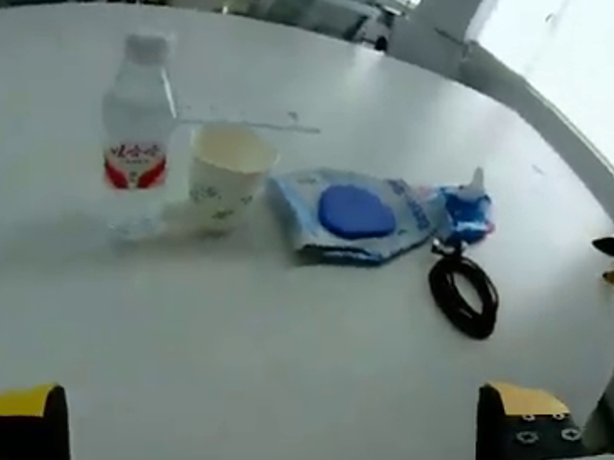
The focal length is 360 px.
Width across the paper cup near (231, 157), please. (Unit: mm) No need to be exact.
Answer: 66 millimetres
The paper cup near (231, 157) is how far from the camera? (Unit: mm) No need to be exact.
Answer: 303 millimetres
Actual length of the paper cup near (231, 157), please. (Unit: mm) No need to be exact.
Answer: 94 millimetres
